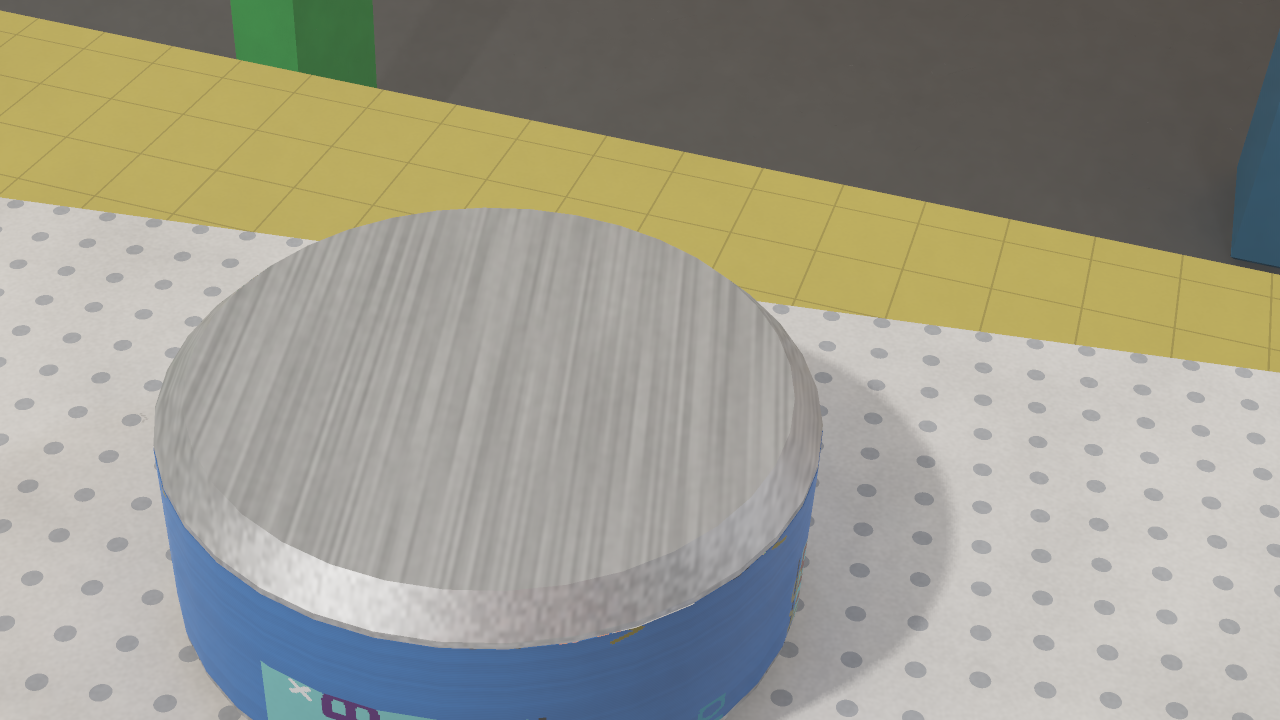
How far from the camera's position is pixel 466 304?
229mm

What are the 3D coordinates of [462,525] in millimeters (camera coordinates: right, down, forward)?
(-20, 19, 196)

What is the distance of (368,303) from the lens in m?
0.228

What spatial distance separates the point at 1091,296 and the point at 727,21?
5.170ft

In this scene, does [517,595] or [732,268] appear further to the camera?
[732,268]

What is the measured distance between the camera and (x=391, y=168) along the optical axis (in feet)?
1.063

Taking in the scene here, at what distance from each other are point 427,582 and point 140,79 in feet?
0.633

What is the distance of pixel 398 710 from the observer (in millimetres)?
195

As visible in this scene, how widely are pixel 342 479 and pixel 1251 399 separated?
15.5 centimetres

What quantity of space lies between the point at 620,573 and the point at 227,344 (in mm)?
64

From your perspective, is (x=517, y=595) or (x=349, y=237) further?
(x=349, y=237)

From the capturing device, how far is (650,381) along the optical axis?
21.8cm

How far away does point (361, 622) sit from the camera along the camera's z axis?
0.618 feet

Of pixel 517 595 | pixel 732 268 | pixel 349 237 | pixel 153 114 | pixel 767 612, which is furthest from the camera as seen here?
pixel 153 114

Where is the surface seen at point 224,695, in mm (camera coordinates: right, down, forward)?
(-52, 42, 214)

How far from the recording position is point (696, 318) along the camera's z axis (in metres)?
0.229

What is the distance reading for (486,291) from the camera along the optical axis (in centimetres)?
23.2

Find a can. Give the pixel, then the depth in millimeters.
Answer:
(488, 477), 203 millimeters
